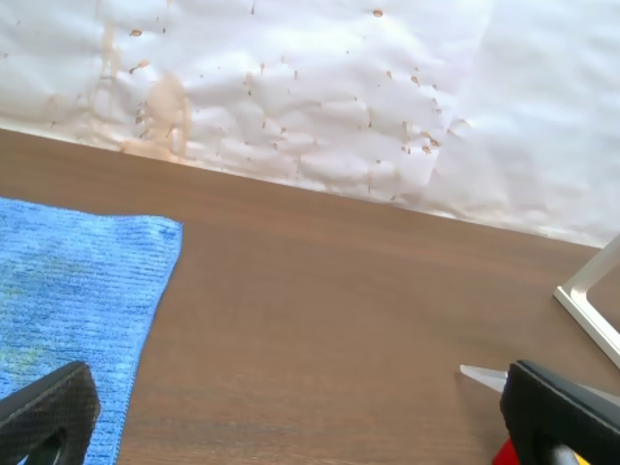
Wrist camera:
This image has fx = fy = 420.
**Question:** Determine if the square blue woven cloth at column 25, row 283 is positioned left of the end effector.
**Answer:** Yes.

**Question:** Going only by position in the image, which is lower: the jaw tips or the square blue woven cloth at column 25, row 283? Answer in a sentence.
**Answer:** In the image, the jaw tips appear lower than the square blue woven cloth at column 25, row 283.

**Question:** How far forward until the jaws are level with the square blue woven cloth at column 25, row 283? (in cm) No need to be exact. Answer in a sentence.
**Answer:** The gripper's remaining advance to be level with the square blue woven cloth at column 25, row 283 is 20cm.

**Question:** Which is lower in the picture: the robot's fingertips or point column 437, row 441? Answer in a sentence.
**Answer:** Point column 437, row 441 is lower in the picture.

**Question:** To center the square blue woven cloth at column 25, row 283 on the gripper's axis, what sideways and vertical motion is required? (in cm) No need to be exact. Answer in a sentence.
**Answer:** To center the square blue woven cloth at column 25, row 283 on the tool axis, the gripper moves 23cm to the left and 11cm down.

